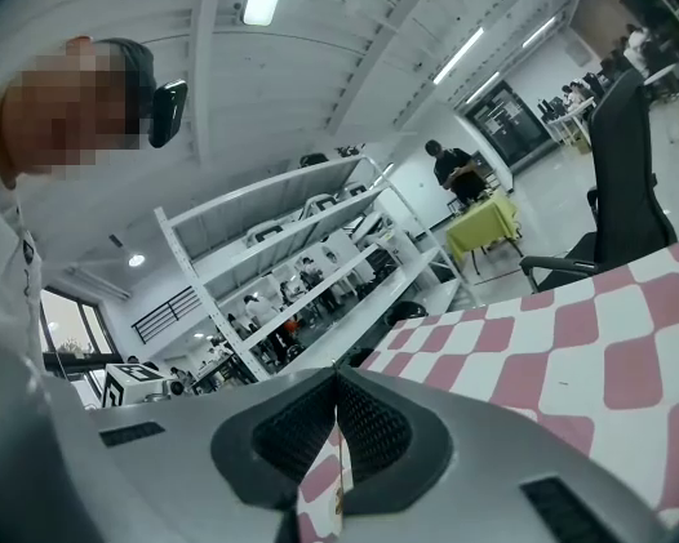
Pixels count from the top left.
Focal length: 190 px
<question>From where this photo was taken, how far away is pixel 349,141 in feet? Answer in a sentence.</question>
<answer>The z-distance from the camera to pixel 349,141 is 9.3 feet.</answer>
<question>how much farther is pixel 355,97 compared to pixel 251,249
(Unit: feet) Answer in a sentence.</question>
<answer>The front-to-back separation from pixel 251,249 back to pixel 355,97 is 3.2 feet.</answer>
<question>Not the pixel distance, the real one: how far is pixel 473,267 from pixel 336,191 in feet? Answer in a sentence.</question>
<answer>The distance of pixel 473,267 from pixel 336,191 is about 6.7 feet.</answer>
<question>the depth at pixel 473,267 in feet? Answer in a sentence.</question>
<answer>From the viewpoint of this photo, pixel 473,267 is 7.6 feet away.</answer>
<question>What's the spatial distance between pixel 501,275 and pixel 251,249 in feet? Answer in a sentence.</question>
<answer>The 3D distance between pixel 501,275 and pixel 251,249 comes to 7.5 feet.</answer>
